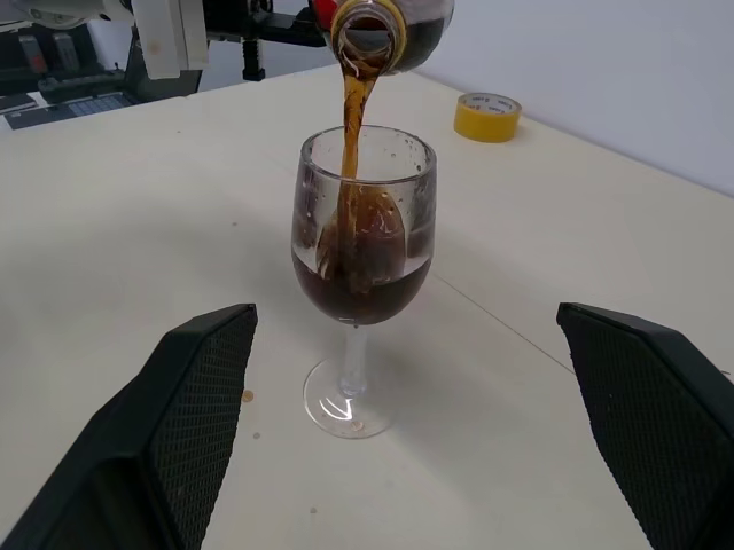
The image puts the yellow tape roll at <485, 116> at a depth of 62.2 cm.
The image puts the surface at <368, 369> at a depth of 32.0 cm.
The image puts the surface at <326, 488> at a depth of 25.3 cm.
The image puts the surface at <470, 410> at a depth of 29.9 cm.
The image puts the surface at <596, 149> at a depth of 64.3 cm.
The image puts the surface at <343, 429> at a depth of 28.3 cm.
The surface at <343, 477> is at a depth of 25.9 cm.
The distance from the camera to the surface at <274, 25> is 25.3 cm.
